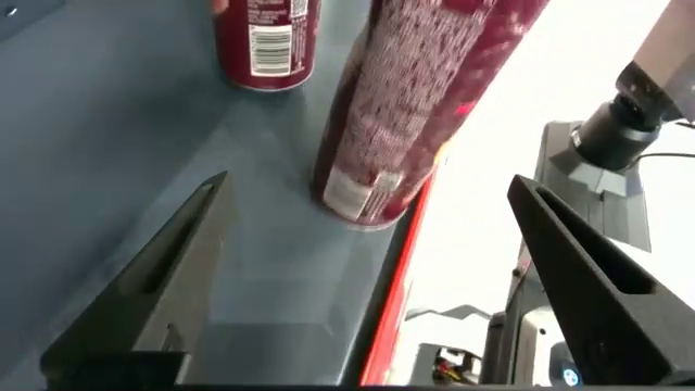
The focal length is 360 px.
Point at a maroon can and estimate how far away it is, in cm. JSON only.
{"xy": [266, 28], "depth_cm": 19.9}
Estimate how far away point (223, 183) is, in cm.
11.3
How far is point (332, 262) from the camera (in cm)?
20.0
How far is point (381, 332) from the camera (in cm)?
18.7
